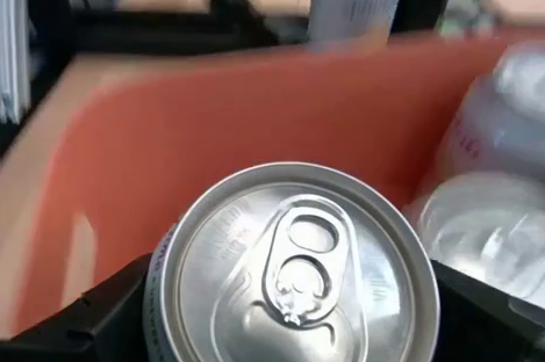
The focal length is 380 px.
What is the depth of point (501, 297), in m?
0.076
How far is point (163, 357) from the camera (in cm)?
7.6
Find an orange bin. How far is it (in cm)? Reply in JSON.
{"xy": [349, 109], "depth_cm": 21.2}
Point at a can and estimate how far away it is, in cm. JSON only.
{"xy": [292, 308], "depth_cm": 7.3}
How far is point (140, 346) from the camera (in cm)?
7.9
